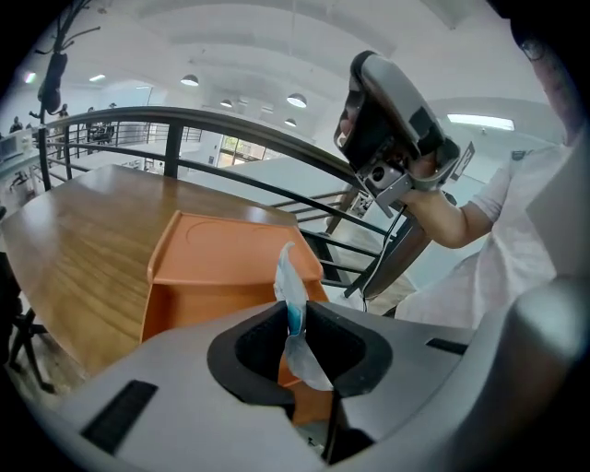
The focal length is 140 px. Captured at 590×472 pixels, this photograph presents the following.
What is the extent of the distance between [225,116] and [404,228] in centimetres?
114.0

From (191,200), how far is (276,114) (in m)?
7.684

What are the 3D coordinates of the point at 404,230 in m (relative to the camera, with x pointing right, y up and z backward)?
(0.721, 0.026, -0.768)

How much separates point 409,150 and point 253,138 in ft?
1.810

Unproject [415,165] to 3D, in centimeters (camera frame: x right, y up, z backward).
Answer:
(13.7, 7.8, -11.7)

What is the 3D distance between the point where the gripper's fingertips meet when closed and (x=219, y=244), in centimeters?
16.3

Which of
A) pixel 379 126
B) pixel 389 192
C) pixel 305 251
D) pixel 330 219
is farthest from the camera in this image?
pixel 330 219

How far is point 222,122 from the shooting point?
1.432ft

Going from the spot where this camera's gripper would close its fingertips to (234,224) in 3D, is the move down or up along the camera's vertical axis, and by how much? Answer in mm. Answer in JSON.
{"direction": "up", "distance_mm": 74}

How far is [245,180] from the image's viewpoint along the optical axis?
0.594 metres

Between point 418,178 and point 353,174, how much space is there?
497 mm

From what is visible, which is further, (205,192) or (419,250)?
(419,250)

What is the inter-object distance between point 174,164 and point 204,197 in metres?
0.331

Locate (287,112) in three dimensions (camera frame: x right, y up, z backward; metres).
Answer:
(-0.305, 5.921, -5.404)

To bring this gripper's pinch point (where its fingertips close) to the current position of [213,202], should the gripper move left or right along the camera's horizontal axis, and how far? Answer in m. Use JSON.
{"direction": "left", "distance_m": 0.291}

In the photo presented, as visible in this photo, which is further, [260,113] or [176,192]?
[260,113]

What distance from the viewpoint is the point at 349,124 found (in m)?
0.110

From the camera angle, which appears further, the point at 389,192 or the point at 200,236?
the point at 200,236

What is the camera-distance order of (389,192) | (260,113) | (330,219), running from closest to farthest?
(389,192), (330,219), (260,113)

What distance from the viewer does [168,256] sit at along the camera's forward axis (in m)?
0.149

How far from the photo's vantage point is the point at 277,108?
17.007ft

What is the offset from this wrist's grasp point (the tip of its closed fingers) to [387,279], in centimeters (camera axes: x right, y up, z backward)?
(75.9, -31.3, -87.2)

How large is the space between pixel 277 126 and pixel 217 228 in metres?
8.014

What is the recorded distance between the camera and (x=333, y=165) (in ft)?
1.760

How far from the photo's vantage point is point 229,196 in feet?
1.712

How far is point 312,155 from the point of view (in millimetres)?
516

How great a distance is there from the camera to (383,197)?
0.143m
